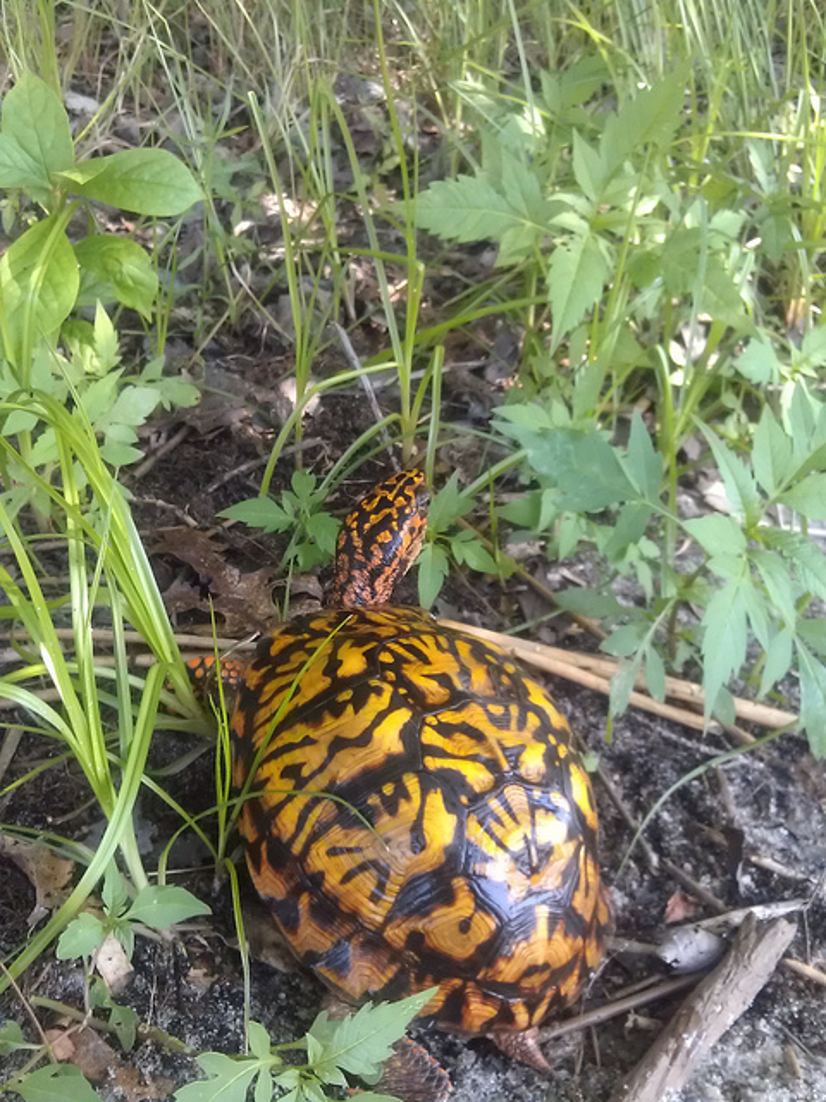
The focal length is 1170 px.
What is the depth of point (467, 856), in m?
0.32
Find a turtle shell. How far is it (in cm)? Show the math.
Location: (419, 817)
Edges: (291, 620), (546, 1013)
Apparent size = sqrt((546 - 291)**2 + (1013 - 620)**2) = 468 px
Actual size ~ 13.3 cm
Depth = focal length * actual size / apparent size = 1170 * 13.3 / 468 = 33.2 cm
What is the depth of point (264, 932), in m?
0.35
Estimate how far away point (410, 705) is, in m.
0.34
